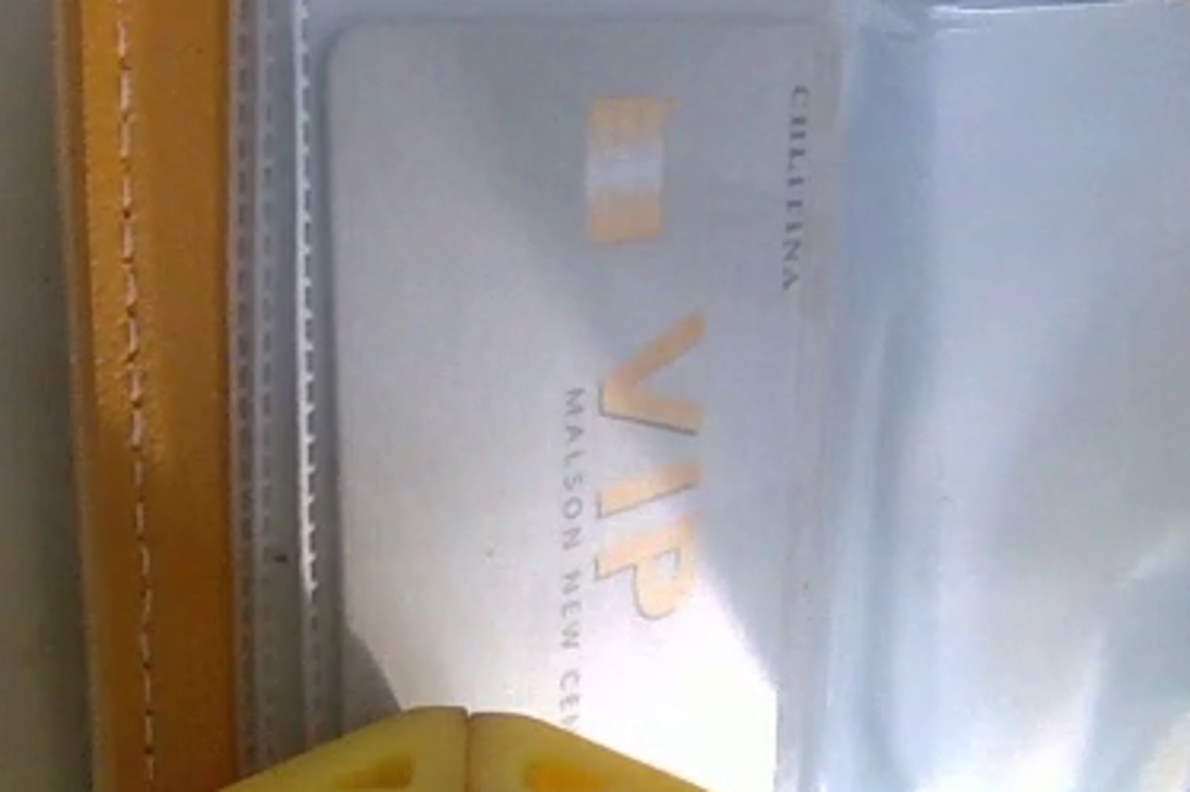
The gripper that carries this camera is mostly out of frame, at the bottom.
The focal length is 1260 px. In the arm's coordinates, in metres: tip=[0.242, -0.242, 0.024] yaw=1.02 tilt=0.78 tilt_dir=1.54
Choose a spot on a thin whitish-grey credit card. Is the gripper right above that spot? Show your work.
Thin whitish-grey credit card: pixel (574, 224)
Going straight down, the gripper lands at: (378, 731)
Error right in the picture ≈ 0.008 m
Error up in the picture ≈ 0.042 m
Picture right, in the arm's axes = (cos(yaw), sin(yaw)) = (cos(1.02), sin(1.02)) = (0.523, 0.852)
Picture up, in the arm's axes = (-sin(yaw), cos(yaw)) = (-0.852, 0.523)
Move = error right × picture right + error up × picture up = 0.008 × (0.523, 0.852) + 0.042 × (-0.852, 0.523) = (-0.032, 0.029) m
Target = tip + move = (0.242, -0.242) + (-0.032, 0.029) = (0.210, -0.213) m
Length of the move = √((-0.032)² + 0.029²) = 0.043 m
Lined up (within 0.02 m)? 0.043 ≥ 0.02, so no
